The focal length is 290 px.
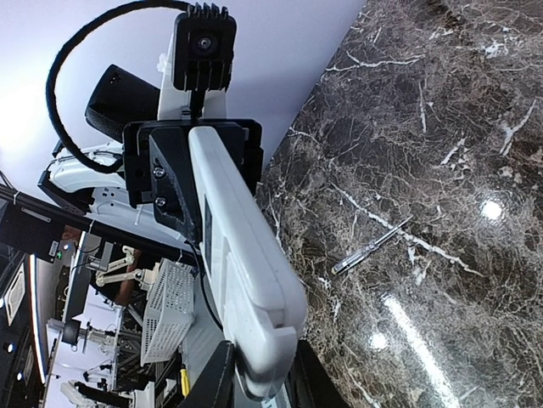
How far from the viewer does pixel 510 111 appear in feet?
0.683

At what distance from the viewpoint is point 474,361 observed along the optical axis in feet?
0.574

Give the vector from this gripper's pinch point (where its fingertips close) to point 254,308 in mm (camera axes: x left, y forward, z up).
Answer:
(2, -23, 26)

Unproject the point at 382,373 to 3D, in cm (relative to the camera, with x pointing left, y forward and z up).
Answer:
(-12.4, 25.1, -17.6)

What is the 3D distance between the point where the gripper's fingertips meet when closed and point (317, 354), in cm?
29.8

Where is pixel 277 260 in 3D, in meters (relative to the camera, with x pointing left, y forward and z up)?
(-0.004, 0.080, -0.015)

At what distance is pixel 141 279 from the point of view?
1.329 m

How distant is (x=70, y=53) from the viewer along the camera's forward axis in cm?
50.0

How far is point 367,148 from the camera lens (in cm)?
39.8

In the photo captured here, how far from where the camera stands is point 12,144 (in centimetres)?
56.0

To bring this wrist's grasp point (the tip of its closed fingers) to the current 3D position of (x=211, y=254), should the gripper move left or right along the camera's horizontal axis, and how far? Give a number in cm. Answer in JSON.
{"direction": "left", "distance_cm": 2.2}

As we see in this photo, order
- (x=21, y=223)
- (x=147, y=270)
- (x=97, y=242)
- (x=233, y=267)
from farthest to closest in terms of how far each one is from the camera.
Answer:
1. (x=147, y=270)
2. (x=97, y=242)
3. (x=21, y=223)
4. (x=233, y=267)

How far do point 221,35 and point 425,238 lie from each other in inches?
10.37

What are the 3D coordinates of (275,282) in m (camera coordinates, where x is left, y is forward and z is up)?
(-0.003, 0.073, -0.020)

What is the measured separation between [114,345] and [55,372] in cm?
86.0

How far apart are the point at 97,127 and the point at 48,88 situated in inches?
4.46

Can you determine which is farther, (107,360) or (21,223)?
(107,360)

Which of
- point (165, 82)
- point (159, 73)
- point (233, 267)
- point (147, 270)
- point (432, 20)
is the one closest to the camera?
point (233, 267)

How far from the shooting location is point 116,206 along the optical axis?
469mm

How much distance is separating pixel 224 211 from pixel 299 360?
54mm

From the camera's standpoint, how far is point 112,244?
0.887 m

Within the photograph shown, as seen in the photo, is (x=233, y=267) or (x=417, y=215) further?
(x=417, y=215)

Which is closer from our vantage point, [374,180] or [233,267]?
[233,267]

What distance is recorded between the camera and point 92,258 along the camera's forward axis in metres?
0.869

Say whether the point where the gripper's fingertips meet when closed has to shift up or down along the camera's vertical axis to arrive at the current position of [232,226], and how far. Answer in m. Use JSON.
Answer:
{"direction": "up", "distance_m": 0.045}

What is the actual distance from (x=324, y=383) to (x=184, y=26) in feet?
0.561

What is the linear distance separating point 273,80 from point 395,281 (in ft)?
1.749
